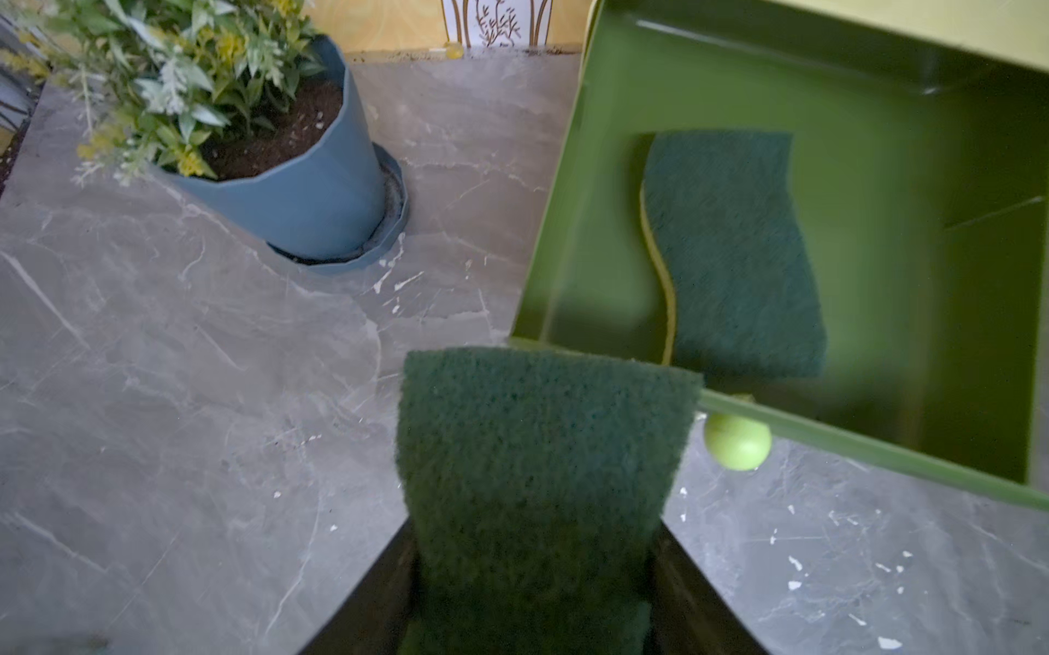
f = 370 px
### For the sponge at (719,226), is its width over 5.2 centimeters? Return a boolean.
true

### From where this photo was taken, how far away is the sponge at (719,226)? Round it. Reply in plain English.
The photo places the sponge at (719,226) at a depth of 17 centimeters.

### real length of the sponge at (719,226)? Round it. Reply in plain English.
The estimate for the length of the sponge at (719,226) is 11 centimeters.

